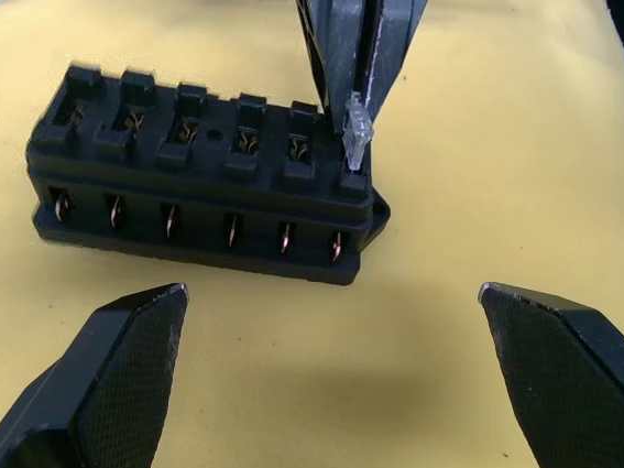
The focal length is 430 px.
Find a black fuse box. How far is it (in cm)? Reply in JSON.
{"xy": [179, 173], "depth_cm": 10.8}
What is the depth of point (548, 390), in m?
0.076
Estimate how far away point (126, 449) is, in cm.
6.8
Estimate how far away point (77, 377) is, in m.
0.061
